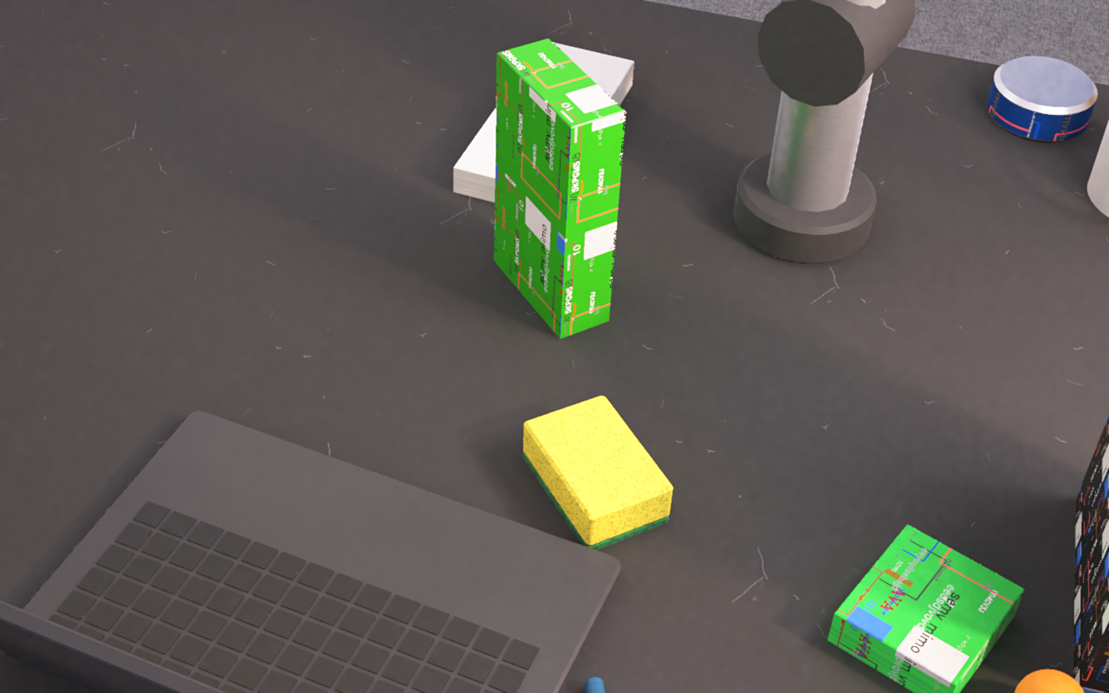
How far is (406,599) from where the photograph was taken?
91.9 centimetres

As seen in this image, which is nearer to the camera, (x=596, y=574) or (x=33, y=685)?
(x=33, y=685)

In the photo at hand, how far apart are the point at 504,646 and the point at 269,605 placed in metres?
0.139

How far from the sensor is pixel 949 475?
102.5cm

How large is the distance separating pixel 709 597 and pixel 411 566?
0.180m

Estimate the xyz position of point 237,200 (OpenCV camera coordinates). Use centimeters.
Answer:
(-24.3, -11.2, 120.9)

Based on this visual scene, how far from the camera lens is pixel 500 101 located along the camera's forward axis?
1064 mm

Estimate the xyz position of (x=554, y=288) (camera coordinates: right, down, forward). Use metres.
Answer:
(0.000, -0.040, 1.087)

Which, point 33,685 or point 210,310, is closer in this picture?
point 33,685

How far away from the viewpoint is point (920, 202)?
123.9 cm

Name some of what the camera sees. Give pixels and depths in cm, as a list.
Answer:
- sponge (596, 473): 96.9 cm

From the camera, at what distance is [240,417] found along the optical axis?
1.040 metres

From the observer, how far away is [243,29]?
4.551 ft

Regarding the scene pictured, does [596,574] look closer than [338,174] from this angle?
Yes

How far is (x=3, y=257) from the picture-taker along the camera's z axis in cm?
114.9

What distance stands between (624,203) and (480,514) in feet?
1.142

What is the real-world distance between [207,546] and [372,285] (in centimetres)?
26.9

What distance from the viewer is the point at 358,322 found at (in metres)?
1.112
